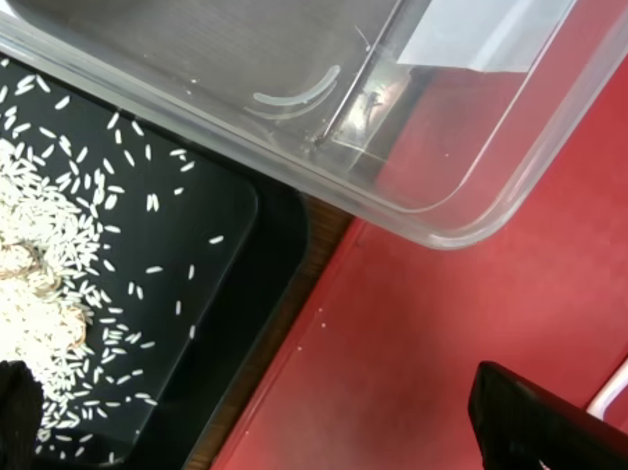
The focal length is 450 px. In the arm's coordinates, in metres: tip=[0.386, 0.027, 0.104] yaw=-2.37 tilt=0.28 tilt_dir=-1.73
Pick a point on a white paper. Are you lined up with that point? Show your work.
White paper: pixel (494, 17)
Where the gripper would land: (196, 231)
Error right in the image: about 0.085 m
Error up in the image: about 0.083 m
Image right, in the arm's axes = (cos(yaw), sin(yaw)) = (cos(-2.37), sin(-2.37)) = (-0.717, -0.697)
Image up, in the arm's axes = (-sin(yaw), cos(yaw)) = (0.697, -0.717)
Move = error right * image right + error up * image up = 0.085 * (-0.717, -0.697) + 0.083 * (0.697, -0.717) = (-0.003, -0.119) m
Target = tip + move = (0.386, 0.027) + (-0.003, -0.119) = (0.383, -0.092) m
Distance to move = sqrt((-0.003)^2 + (-0.119)^2) = 0.119 m
Lined up (within 0.02 m)? 0.119 >= 0.02, so no
